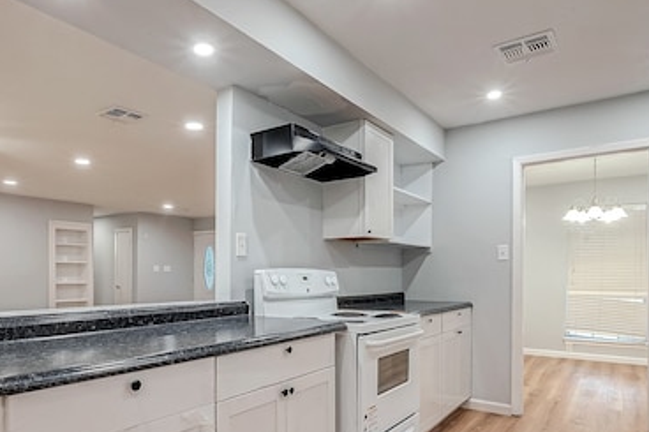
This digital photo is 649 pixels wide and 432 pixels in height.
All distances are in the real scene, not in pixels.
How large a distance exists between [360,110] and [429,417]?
205 cm

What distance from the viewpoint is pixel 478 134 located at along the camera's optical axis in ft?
13.5

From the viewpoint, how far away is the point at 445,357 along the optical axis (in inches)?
133

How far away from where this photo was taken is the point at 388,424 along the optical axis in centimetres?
237

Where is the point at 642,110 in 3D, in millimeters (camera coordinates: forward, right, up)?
(3548, 2196, 721)

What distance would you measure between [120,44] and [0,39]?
95 centimetres

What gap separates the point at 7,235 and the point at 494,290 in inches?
270

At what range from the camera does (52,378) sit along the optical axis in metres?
1.00

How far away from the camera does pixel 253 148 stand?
259cm

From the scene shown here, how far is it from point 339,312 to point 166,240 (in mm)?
7474

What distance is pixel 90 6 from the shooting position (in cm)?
171

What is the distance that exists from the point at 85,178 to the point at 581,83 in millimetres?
5548

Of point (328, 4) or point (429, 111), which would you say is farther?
point (429, 111)

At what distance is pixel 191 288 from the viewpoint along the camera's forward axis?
10085 mm

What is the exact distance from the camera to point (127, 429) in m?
1.18

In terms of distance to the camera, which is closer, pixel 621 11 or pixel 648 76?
pixel 621 11

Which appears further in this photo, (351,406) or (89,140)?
(89,140)

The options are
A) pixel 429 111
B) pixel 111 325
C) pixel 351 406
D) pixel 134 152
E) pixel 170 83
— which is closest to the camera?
pixel 111 325

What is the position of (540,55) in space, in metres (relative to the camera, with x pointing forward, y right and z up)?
(2.92, 1.24, 0.92)

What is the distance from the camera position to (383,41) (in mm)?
2686

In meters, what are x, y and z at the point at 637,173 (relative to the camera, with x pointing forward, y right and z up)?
(5.98, 3.67, 0.47)

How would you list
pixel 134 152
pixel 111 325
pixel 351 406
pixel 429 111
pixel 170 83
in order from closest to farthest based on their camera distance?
pixel 111 325 < pixel 351 406 < pixel 170 83 < pixel 429 111 < pixel 134 152

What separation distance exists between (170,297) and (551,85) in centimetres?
819
